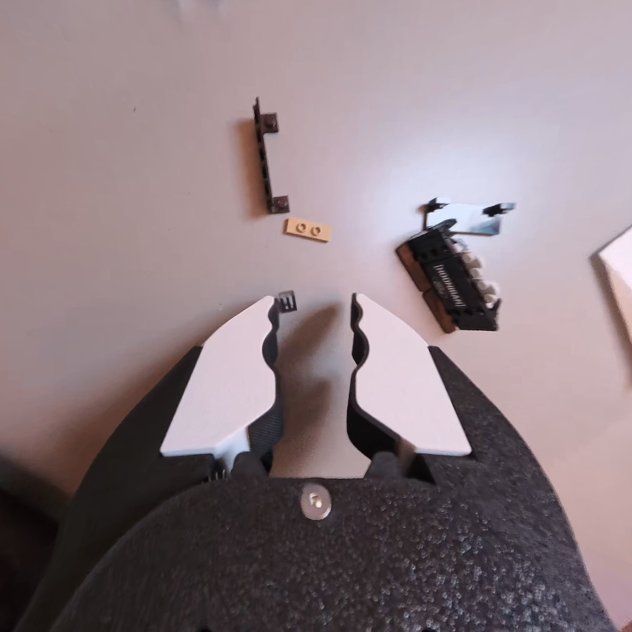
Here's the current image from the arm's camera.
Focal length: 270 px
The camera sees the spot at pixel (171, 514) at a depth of five centimetres.
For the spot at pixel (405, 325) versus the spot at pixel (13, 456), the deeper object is the spot at pixel (13, 456).
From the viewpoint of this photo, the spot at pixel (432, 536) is five centimetres away.
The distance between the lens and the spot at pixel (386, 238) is fifteen centimetres.
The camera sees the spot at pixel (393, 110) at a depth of fifteen centimetres.
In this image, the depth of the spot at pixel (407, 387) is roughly eight centimetres.
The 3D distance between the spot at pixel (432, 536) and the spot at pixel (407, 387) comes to four centimetres.
